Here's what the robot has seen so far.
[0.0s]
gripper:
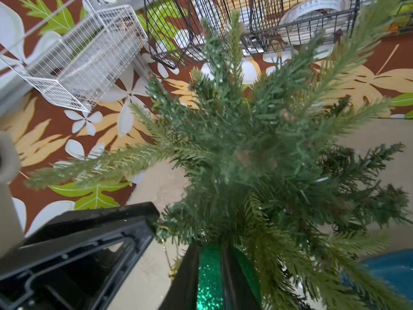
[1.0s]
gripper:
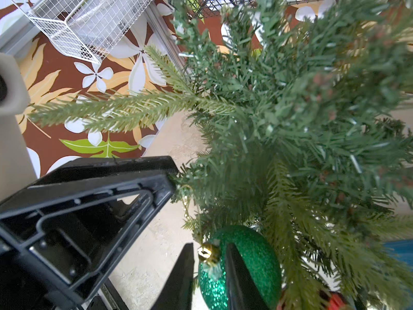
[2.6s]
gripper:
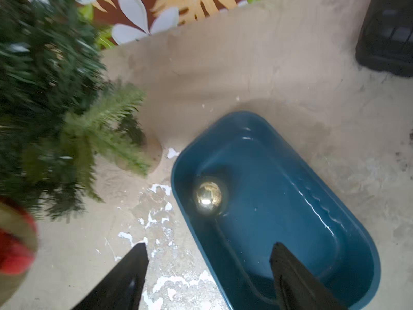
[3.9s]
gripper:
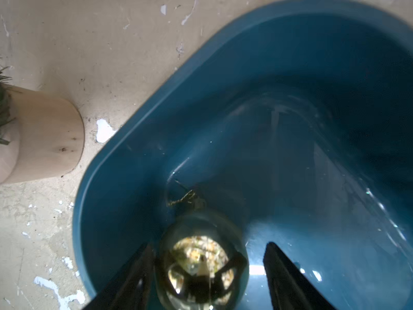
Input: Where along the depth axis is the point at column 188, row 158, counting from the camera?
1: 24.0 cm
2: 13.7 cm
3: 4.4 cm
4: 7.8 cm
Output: 2: 13.7 cm
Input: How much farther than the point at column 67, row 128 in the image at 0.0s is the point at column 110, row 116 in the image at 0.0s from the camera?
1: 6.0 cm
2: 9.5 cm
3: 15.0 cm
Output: 2: 9.5 cm
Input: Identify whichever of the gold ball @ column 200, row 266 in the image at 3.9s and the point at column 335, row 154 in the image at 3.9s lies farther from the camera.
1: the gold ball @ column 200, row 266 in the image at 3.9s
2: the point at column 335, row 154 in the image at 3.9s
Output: 2: the point at column 335, row 154 in the image at 3.9s
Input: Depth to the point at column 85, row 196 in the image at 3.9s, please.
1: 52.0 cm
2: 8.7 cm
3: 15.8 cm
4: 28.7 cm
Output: 2: 8.7 cm
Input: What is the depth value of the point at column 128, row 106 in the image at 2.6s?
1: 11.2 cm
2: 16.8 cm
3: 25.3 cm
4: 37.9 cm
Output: 2: 16.8 cm
